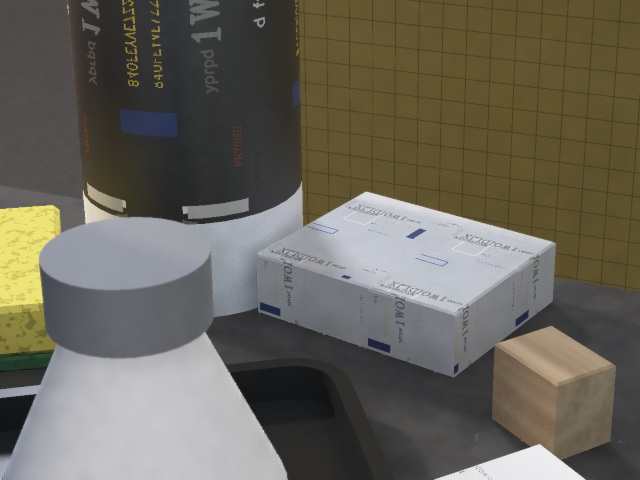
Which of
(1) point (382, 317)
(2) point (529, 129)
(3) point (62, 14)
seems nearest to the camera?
(1) point (382, 317)

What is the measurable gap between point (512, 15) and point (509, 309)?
41.7 cm

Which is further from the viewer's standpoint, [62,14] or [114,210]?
[62,14]

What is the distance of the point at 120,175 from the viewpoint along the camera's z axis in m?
0.577

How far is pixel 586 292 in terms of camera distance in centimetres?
61.1

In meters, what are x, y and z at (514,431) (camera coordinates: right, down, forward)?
(0.065, 0.064, 0.513)

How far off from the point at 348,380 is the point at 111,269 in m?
0.263

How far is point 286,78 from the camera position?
0.579 metres

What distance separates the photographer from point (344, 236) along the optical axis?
599 mm

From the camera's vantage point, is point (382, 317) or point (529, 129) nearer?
point (382, 317)

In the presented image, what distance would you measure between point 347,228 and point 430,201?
16.78 inches

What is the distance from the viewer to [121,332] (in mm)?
258

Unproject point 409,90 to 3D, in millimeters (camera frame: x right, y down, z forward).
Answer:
(58, -98, 1000)

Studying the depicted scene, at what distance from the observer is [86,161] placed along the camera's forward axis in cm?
59.2

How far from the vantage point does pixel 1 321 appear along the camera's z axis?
0.549 meters

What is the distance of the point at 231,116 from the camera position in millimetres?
565

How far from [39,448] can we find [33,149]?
2695 mm

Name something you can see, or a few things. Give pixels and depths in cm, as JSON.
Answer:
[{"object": "box", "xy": [407, 281], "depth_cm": 56.2}]
